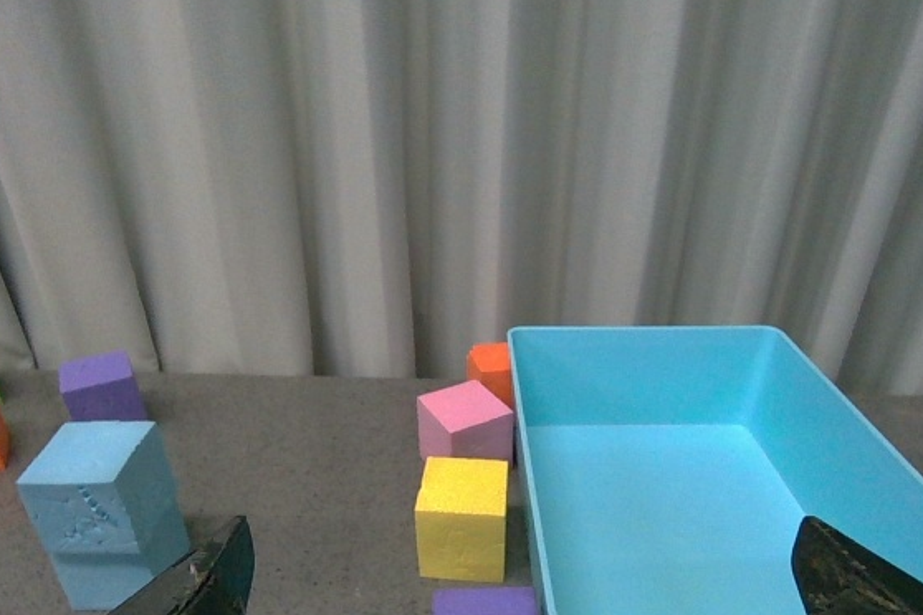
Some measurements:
Query: How far across, left or right, is the blue block at <96, 493> from the jaws? A rough figure will do. Reply in plain English.
Result: I'd say 22 cm left.
